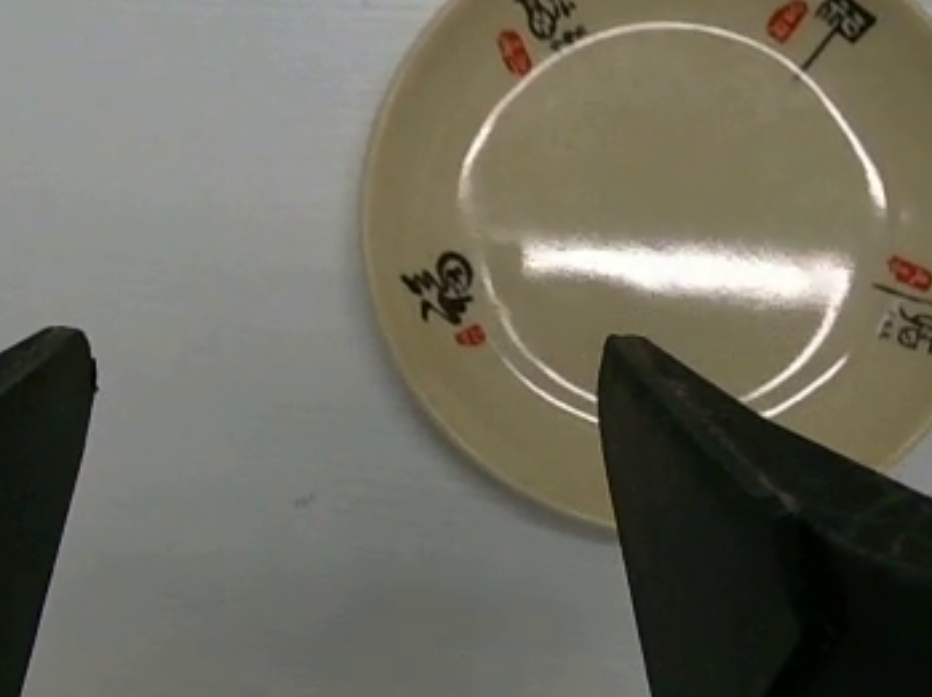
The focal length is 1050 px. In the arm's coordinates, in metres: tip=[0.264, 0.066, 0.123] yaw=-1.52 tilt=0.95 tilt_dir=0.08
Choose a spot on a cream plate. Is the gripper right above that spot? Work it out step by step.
Cream plate: pixel (690, 217)
Going straight down, the gripper lands at: (376, 335)
Gap right in the picture ≈ 0.079 m
Gap up in the picture ≈ 0.029 m
Picture right, in the arm's axes = (cos(yaw), sin(yaw)) = (cos(-1.52), sin(-1.52)) = (0.051, -0.999)
Picture up, in the arm's axes = (-sin(yaw), cos(yaw)) = (0.999, 0.051)
Move = gap right · picture right + gap up · picture up = 0.079 · (0.051, -0.999) + 0.029 · (0.999, 0.051) = (0.033, -0.077) m
New position = tip + move = (0.264, 0.066) + (0.033, -0.077) = (0.297, -0.011) m
Length of the move = √(0.033² + (-0.077)²) = 0.084 m
Lined up (within 0.02 m)? 0.084 ≥ 0.02, so no
